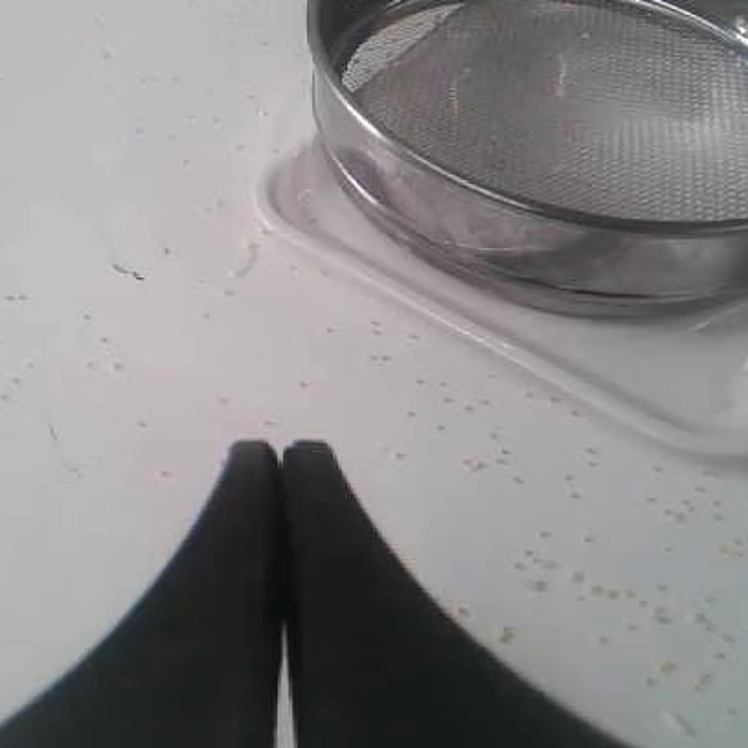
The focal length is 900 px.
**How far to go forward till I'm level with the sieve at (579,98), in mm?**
272 millimetres

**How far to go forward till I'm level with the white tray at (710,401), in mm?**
143 millimetres

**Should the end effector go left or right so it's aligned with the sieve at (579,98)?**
Right

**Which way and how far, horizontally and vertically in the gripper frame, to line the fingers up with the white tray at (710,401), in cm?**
Right: 13.3 centimetres; down: 6.3 centimetres

